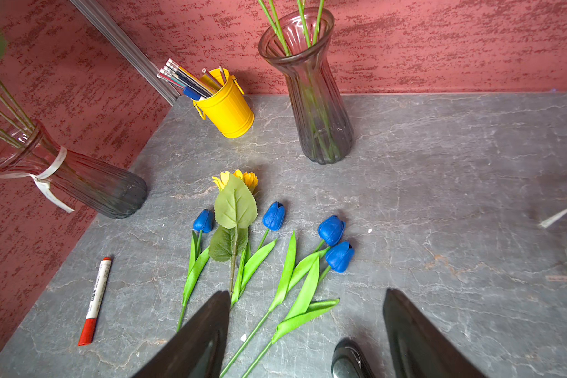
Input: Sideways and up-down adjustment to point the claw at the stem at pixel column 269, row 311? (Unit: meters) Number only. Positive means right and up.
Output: (-0.051, -0.216)
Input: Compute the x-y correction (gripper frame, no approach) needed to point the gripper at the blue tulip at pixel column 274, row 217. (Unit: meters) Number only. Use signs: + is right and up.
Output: (-0.052, -0.128)
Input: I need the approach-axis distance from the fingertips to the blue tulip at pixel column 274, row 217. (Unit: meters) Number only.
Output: 0.239
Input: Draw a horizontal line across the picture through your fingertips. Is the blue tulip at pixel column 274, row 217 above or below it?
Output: above
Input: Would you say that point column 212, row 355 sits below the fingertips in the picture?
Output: yes
